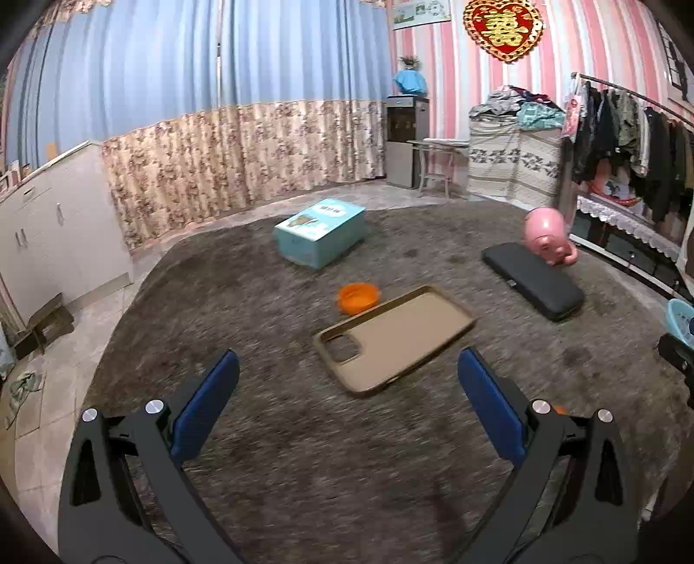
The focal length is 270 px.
pixel of the tan phone case - (x=395, y=336)
larger camera distance the spot at (x=183, y=391) or the spot at (x=325, y=63) - The spot at (x=325, y=63)
the teal box depth - 316mm
the rug near (x=260, y=303) distance from viewpoint - 277mm
sensor-to-black flat case distance - 268mm
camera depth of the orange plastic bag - Not in frame
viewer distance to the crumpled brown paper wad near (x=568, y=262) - Can't see any crumpled brown paper wad
